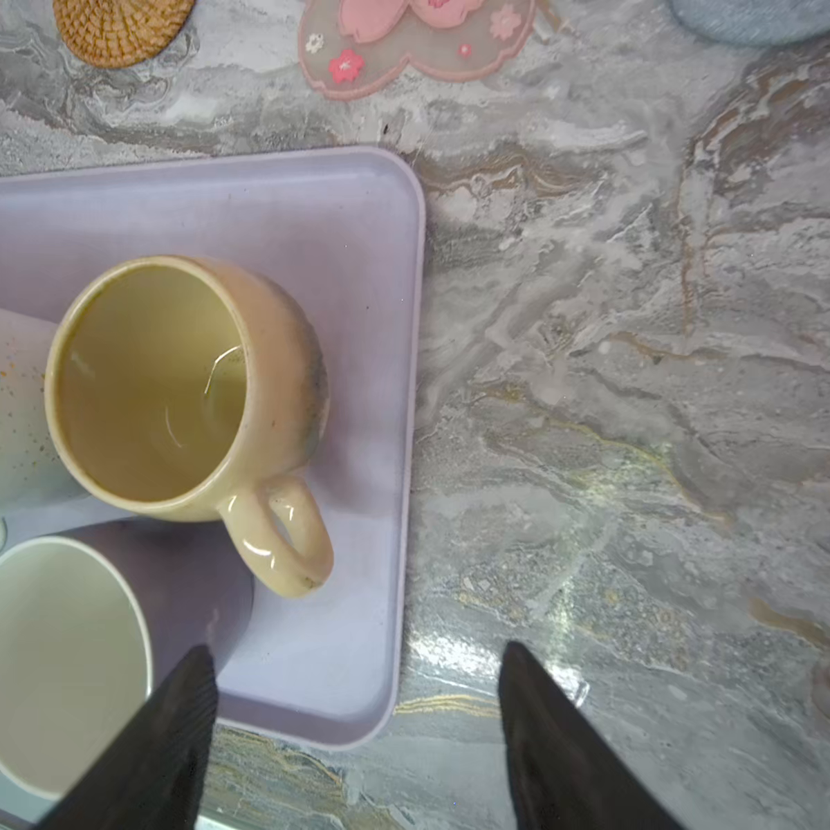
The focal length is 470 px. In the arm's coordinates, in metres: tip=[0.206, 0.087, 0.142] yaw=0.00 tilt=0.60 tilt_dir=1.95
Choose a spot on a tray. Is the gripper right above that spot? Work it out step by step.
Tray: pixel (315, 217)
Going straight down, the gripper lands at: (421, 547)
Error right in the image ~ -0.052 m
Error up in the image ~ 0.156 m
Image right, in the arm's axes = (cos(yaw), sin(yaw)) = (cos(0.00), sin(0.00)) = (1.000, 0.000)
Image up, in the arm's axes = (-sin(yaw), cos(yaw)) = (0.000, 1.000)
Move = error right * image right + error up * image up = -0.052 * (1.000, 0.000) + 0.156 * (0.000, 1.000) = (-0.052, 0.156) m
New position = tip + move = (0.206, 0.087) + (-0.052, 0.156) = (0.154, 0.243) m
Distance to move = sqrt((-0.052)**2 + 0.156**2) = 0.164 m
Lined up (within 0.02 m)? 0.164 >= 0.02, so no
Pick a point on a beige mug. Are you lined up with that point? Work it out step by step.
Beige mug: pixel (185, 375)
Going straight down, the gripper lands at: (421, 547)
Error right in the image ~ -0.110 m
Error up in the image ~ 0.077 m
Image right, in the arm's axes = (cos(yaw), sin(yaw)) = (cos(0.00), sin(0.00)) = (1.000, 0.000)
Image up, in the arm's axes = (-sin(yaw), cos(yaw)) = (0.000, 1.000)
Move = error right * image right + error up * image up = -0.110 * (1.000, 0.000) + 0.077 * (0.000, 1.000) = (-0.110, 0.077) m
New position = tip + move = (0.206, 0.087) + (-0.110, 0.077) = (0.096, 0.164) m
Distance to move = sqrt((-0.110)**2 + 0.077**2) = 0.134 m
Lined up (within 0.02 m)? 0.134 >= 0.02, so no
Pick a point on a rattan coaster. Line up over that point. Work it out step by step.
Rattan coaster: pixel (116, 32)
Going straight down, the gripper lands at: (421, 547)
Error right in the image ~ -0.179 m
Error up in the image ~ 0.278 m
Image right, in the arm's axes = (cos(yaw), sin(yaw)) = (cos(0.00), sin(0.00)) = (1.000, 0.000)
Image up, in the arm's axes = (-sin(yaw), cos(yaw)) = (0.000, 1.000)
Move = error right * image right + error up * image up = -0.179 * (1.000, 0.000) + 0.278 * (0.000, 1.000) = (-0.179, 0.278) m
New position = tip + move = (0.206, 0.087) + (-0.179, 0.278) = (0.027, 0.365) m
Distance to move = sqrt((-0.179)**2 + 0.278**2) = 0.331 m
Lined up before moving (within 0.02 m)? 0.331 >= 0.02, so no
